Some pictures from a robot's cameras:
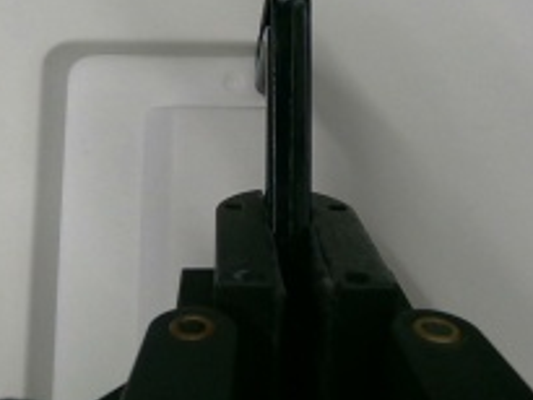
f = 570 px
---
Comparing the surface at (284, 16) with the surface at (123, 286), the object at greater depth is the surface at (123, 286).
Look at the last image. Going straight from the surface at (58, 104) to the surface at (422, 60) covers 8 cm.
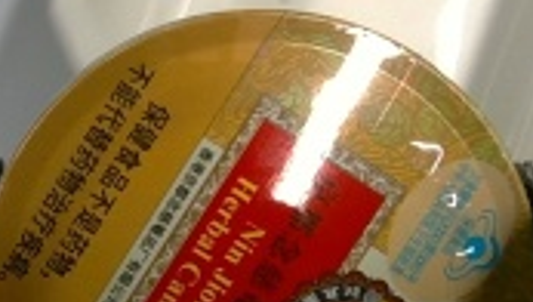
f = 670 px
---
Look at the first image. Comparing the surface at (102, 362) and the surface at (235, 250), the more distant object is the surface at (102, 362).
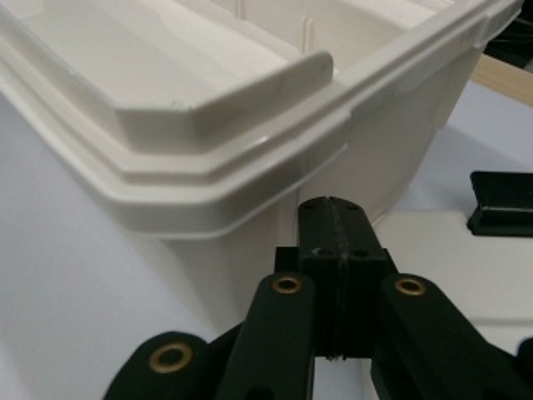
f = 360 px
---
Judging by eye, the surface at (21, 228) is 22 cm from the camera.
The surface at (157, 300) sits 19 cm from the camera.
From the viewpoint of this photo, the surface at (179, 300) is 19 cm away.
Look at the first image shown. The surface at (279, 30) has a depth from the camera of 8 cm.
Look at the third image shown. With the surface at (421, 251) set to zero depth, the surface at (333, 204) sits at -8 cm.
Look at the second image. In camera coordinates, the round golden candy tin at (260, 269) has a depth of 8 cm.
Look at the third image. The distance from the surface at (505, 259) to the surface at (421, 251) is 4 cm.
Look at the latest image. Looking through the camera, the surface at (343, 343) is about 7 cm away.
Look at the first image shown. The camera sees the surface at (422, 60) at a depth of 13 cm.
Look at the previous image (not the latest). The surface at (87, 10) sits 28 cm from the camera.
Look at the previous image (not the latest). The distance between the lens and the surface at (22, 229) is 8 cm.
